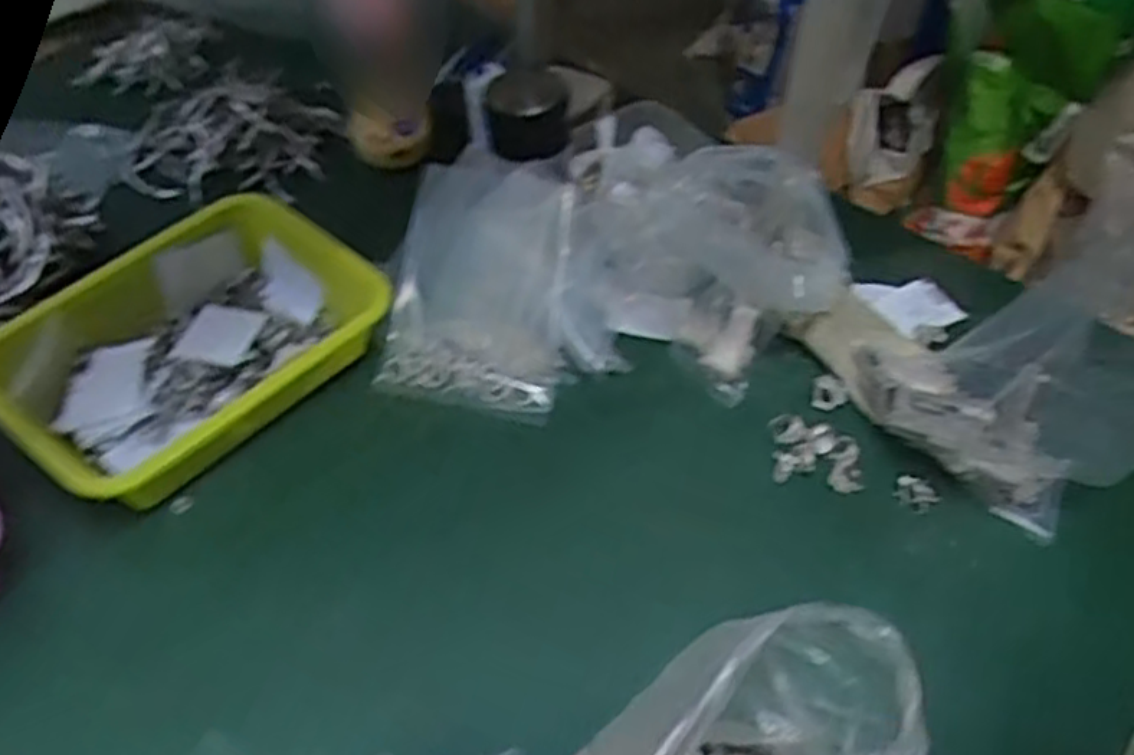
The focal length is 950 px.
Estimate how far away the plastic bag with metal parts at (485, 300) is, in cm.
77.8
